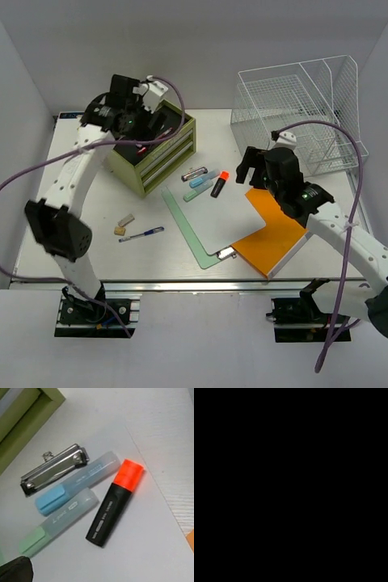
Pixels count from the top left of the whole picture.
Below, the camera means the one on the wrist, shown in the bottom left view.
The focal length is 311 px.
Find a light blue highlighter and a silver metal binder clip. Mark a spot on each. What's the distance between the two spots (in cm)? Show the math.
Light blue highlighter: at (75, 486), depth: about 37.6 cm
Silver metal binder clip: at (54, 468), depth: about 39.9 cm
Gap in the image plane: about 4.1 cm
Depth gap = 39.9 - 37.6 = 2.3 cm
Total distance = sqrt(gap in the image plane^2 + depth gap^2) = sqrt(4.1^2 + 2.3^2) = 4.7 cm
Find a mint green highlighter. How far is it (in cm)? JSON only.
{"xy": [59, 523], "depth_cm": 37.4}
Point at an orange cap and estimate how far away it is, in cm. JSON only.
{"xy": [129, 475], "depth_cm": 35.8}
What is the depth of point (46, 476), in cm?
40.0
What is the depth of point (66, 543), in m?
0.380
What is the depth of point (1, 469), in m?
0.422
